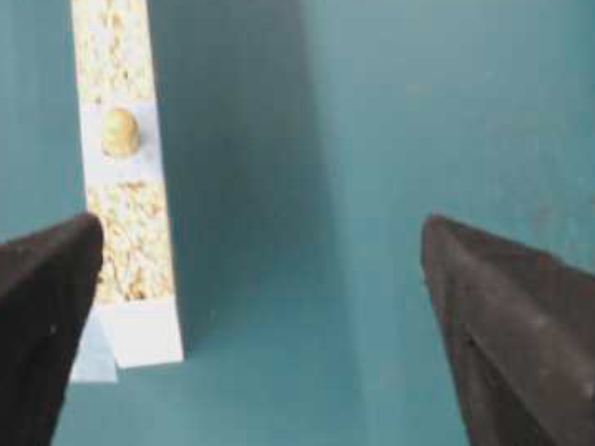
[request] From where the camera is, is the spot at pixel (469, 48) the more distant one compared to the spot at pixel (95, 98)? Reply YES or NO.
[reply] YES.
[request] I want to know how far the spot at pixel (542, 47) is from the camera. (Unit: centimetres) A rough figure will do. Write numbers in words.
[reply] Thirty-one centimetres.
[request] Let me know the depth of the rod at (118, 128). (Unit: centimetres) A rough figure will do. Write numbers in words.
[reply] Twenty-three centimetres.
